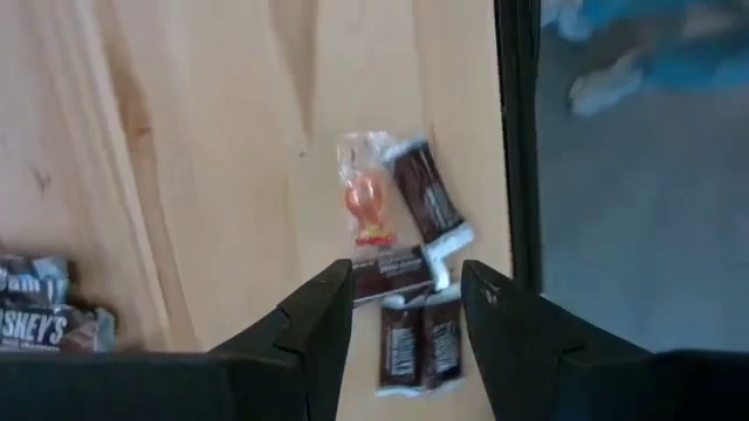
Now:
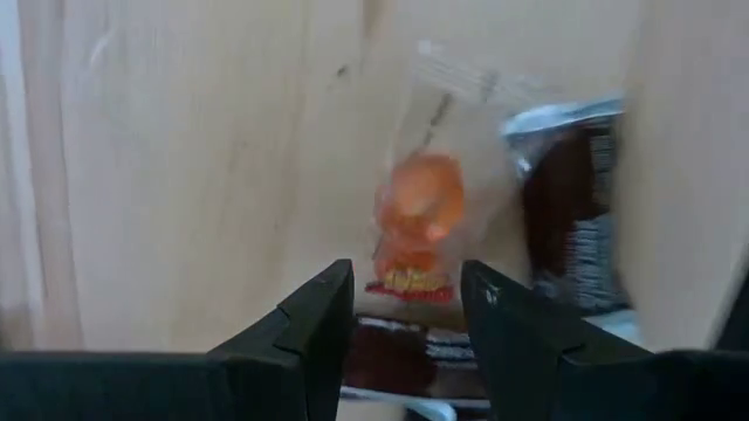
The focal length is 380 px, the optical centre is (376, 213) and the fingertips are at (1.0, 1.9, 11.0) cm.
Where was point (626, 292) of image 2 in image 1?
[460, 214]
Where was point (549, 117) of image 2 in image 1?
[397, 150]
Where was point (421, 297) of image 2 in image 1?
[380, 242]
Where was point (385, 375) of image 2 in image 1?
[368, 289]
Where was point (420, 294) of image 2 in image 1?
[380, 240]
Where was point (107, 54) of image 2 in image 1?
[184, 170]
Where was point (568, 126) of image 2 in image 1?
[406, 152]
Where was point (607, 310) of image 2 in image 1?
[454, 225]
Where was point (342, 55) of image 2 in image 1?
[299, 147]
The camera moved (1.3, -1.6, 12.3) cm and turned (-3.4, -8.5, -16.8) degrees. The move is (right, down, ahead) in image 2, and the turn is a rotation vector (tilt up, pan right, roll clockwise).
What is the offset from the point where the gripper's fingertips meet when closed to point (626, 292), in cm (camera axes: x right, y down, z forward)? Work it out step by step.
Match in image 1: (460, 214)
Lens distortion: small
Corrected for the turn = (460, 214) rotated by (3.4, 8.5, 16.8) degrees = (520, 225)
Shift in x = 520 - 626 = -106 px
Pixels from centre = 520 - 376 = 144 px
Depth = (focal length * move right - pixels from centre * move ahead) / shift = (380 * 1.3 - 144 * 12.3) / (-106) = (494 - 1771.2) / (-106) = -1277.2 / (-106) = 12.0 cm
Right of the camera ≈ 8.0 cm
Down from the camera ≈ 2.6 cm
From the fingertips = (right, down, depth) - fingertips = (8.0, 2.6, 12.0) - (1.0, 1.9, 11.0) = (7.0, 0.7, 1.0) cm
Between the fingers? no
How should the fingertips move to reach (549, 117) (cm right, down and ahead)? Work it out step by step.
Match in image 1: (397, 150)
Lens distortion: small
Corrected for the turn = (397, 150) rotated by (3.4, 8.5, 16.8) degrees = (476, 143)
Shift in x = 476 - 549 = -73 px
Pixels from centre = 476 - 376 = 100 px
Depth = (focal length * move right - pixels from centre * move ahead) / shift = (380 * 1.3 - 100 * 12.3) / (-73) = (494 - 1230) / (-73) = -736 / (-73) = 10.1 cm
Right of the camera = (x - centre x) * depth / focal length = (549 - 376) * 10.1 / 380 = 4.6 cm
Down from the camera = (y - centre y) * depth / focal length = (117 - 213) * 10.1 / 380 = -2.6 cm
From the fingertips = (right, down, depth) - fingertips = (4.6, -2.6, 10.1) - (1.0, 1.9, 11.0) = (3.6, -4.5, -0.9) cm
Between the fingers? no
